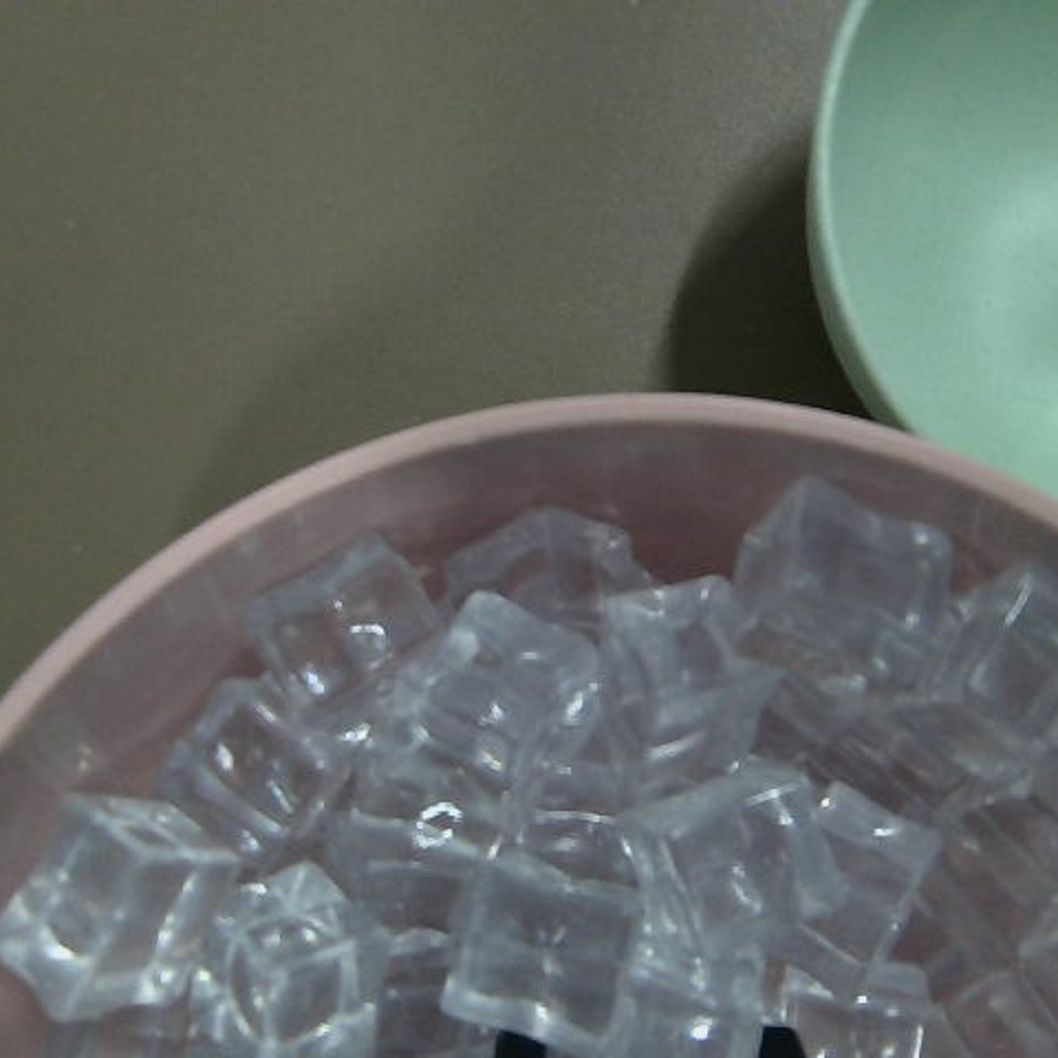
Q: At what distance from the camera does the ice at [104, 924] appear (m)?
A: 0.154m
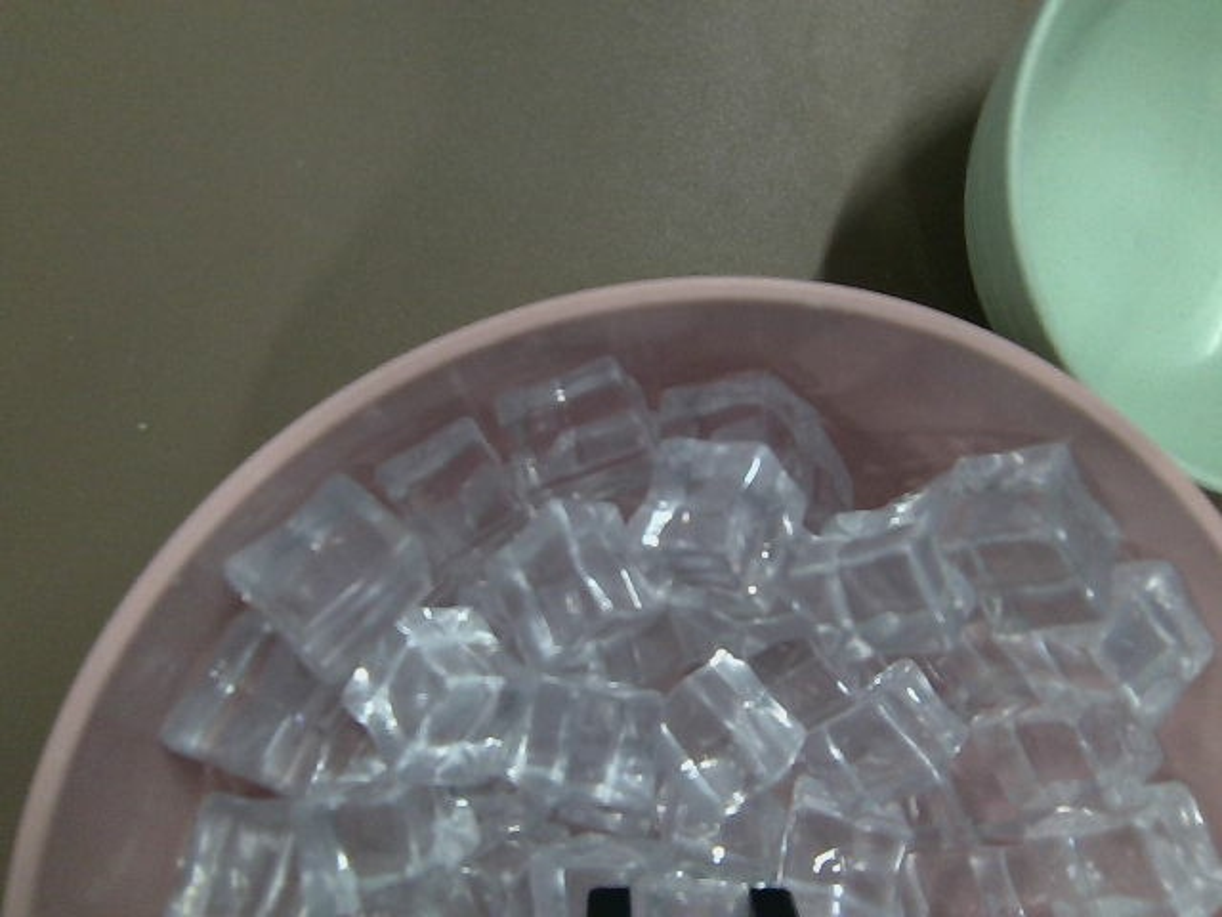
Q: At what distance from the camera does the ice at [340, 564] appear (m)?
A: 0.143m
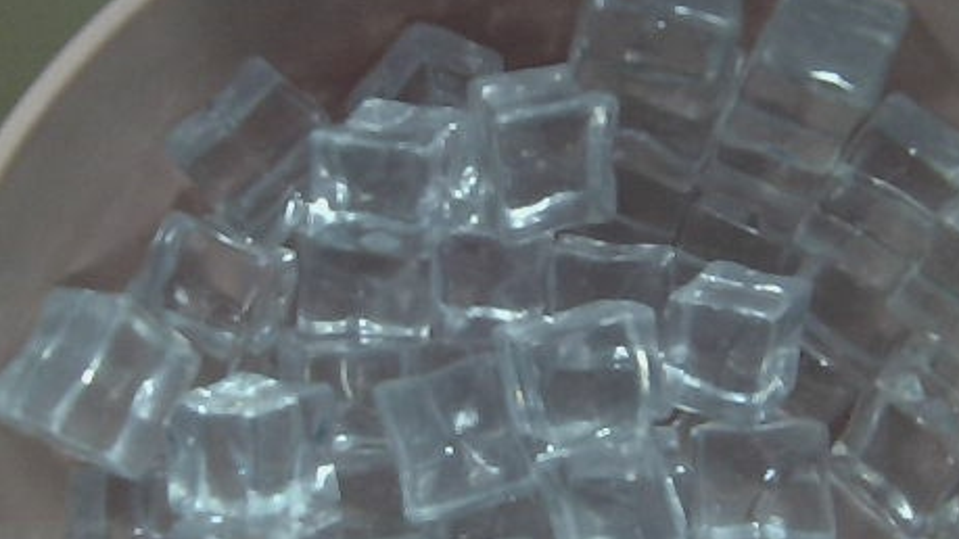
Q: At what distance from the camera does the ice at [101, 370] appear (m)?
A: 0.166m
